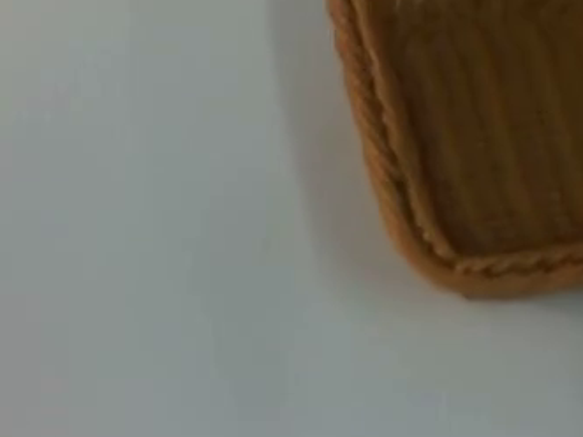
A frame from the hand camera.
> The surface at 328,409 and the surface at 543,87: which is further from the camera?
It's the surface at 543,87.
> Is the gap between the camera and the surface at 427,411 smaller than 56 cm? Return a boolean.
true
> The surface at 178,319 — depth?
Maybe 44.4 cm.
> For the log: distance between the surface at 427,411 and the surface at 543,87?
It's about 16.2 cm.
